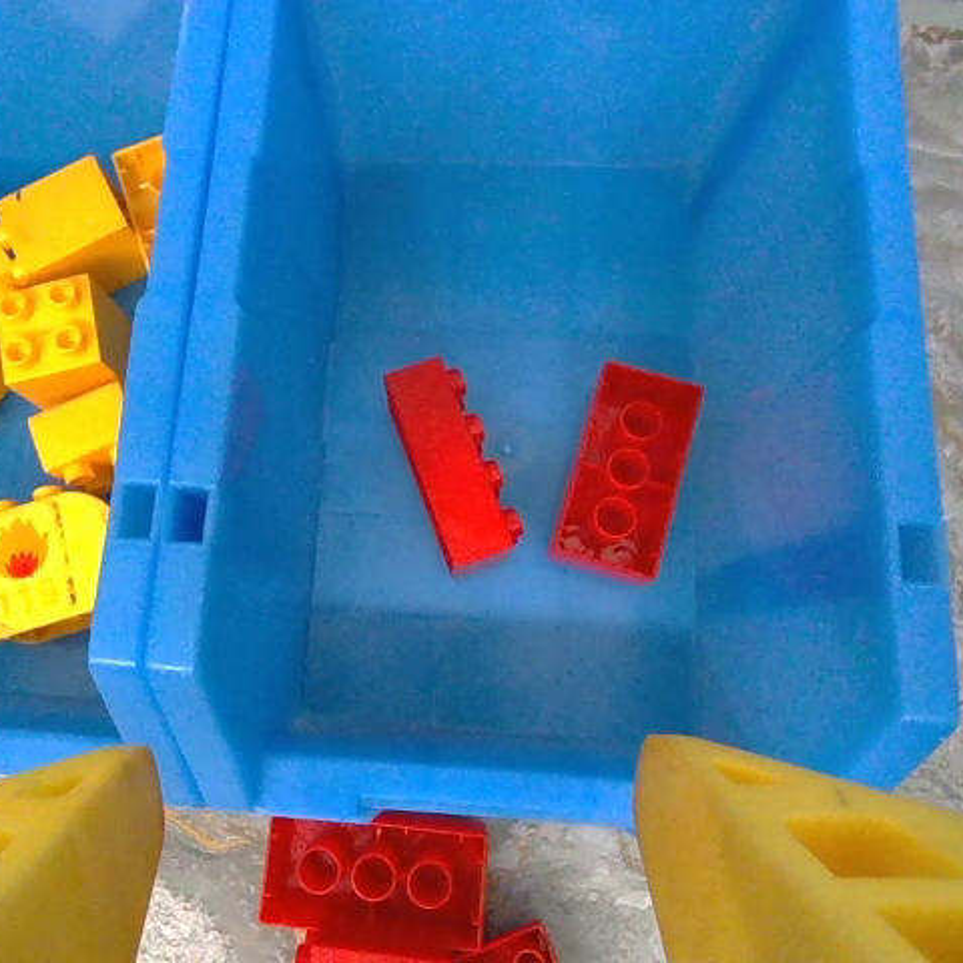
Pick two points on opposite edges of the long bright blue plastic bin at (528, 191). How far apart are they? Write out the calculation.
True size ≈ 16.2 cm
Edge pixels: (127, 412), (929, 412)
Size in the image = 929 − 127 = 802 px
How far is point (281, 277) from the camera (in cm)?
20.4
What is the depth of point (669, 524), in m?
0.25
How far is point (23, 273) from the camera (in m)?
0.26
